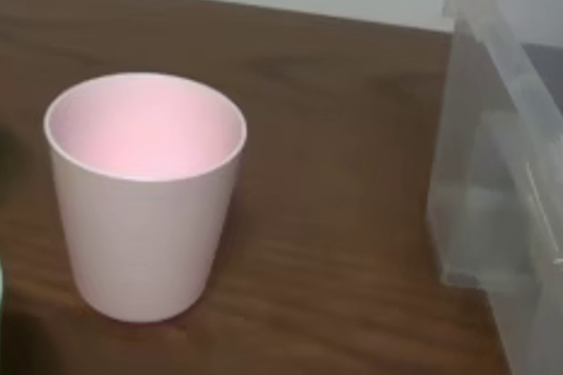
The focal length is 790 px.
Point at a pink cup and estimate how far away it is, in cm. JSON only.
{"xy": [143, 131], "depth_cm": 34.2}
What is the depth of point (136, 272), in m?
0.306
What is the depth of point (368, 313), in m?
0.349
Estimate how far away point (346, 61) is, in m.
0.557
